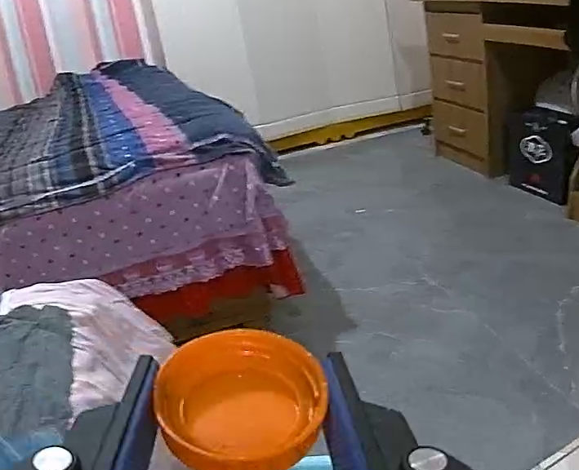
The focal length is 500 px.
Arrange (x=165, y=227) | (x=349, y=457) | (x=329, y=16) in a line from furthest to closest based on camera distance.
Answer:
(x=329, y=16) > (x=165, y=227) > (x=349, y=457)

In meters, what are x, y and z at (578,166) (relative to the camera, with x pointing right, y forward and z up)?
(0.990, 1.502, 0.228)

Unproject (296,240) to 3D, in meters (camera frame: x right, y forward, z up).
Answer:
(0.022, 1.703, -0.018)

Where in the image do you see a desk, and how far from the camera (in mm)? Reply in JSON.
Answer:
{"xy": [480, 58], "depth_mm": 1749}

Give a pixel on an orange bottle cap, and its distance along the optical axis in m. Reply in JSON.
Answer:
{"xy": [239, 407], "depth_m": 0.119}

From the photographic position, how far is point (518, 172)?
1793mm

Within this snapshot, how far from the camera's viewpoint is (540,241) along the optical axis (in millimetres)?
1452

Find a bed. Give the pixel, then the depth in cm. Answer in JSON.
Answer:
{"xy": [40, 206], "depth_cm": 94.0}

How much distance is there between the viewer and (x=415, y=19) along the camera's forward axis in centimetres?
252.5

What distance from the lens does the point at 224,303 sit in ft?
3.92

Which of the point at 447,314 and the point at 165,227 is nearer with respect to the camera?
the point at 165,227

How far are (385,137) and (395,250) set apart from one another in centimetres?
117.6

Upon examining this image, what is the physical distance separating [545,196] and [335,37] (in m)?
1.33

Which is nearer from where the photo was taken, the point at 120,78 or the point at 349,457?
the point at 349,457

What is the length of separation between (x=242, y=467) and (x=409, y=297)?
49.73 inches

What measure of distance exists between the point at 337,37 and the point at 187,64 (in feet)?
2.56

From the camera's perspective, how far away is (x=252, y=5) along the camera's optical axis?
7.342 ft

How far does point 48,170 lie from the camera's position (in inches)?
40.42

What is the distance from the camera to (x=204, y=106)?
1285 millimetres

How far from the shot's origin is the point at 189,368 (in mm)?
122
